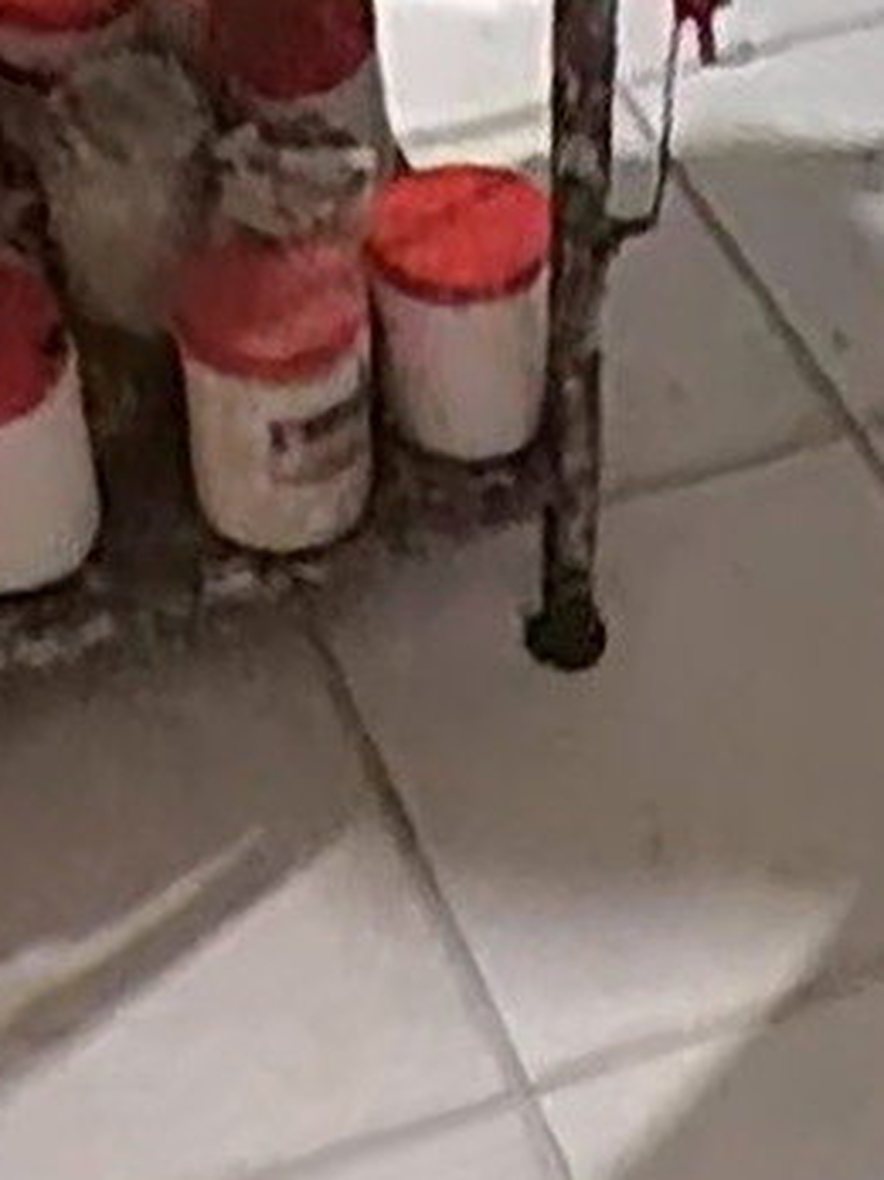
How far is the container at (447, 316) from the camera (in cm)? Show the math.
Edges: (465, 163), (465, 468)
Physical span ≈ 17.4 cm
Apparent span = 468 - 163 = 305 px
Focal length ≈ 2660 px
Depth = focal length × physical span / apparent span = 2660 × 17.4 / 305 = 151.8 cm
